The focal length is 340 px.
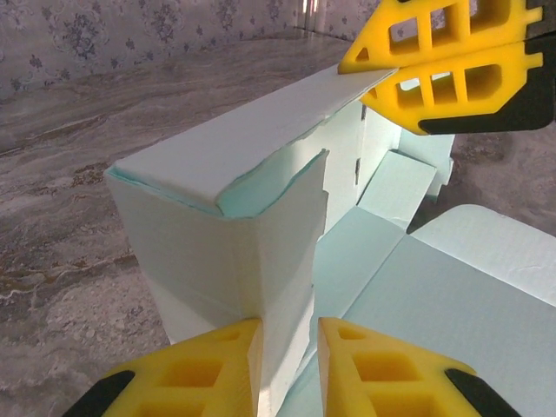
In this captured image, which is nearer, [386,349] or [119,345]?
[386,349]

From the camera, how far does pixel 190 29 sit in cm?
50.9

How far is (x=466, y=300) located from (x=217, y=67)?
1.295ft

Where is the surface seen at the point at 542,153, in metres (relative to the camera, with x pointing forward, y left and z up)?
(0.307, -0.237, 0.051)

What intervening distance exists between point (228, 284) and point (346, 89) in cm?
7.1

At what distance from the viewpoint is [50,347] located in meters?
0.151

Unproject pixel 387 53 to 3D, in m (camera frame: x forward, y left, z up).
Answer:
(0.116, -0.036, 0.053)

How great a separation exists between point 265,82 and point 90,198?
9.89 inches

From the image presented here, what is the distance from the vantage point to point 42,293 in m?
0.172

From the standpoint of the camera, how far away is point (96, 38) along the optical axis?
1.374 ft

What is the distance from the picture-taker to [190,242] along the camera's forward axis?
0.079 meters

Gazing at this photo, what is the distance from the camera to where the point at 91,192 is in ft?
0.770

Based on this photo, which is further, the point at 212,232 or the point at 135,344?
the point at 135,344

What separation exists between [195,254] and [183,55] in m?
0.464

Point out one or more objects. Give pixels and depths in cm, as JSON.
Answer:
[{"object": "box", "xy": [217, 243], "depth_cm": 7.4}]

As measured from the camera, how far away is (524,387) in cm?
14.7

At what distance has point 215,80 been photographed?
40.4 cm

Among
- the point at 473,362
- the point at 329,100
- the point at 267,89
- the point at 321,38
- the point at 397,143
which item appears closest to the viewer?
the point at 329,100
